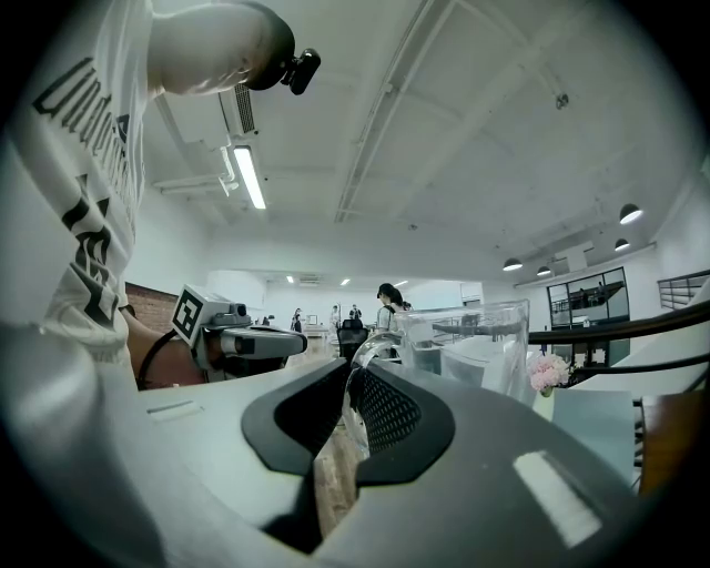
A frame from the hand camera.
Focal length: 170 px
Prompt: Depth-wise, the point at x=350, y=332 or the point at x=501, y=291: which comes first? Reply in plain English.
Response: The nearer one is the point at x=350, y=332.

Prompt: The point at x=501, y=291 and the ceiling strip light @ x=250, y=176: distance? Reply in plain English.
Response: Estimated: 8.01 meters.

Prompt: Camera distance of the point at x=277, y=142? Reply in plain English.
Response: 1.80 meters.

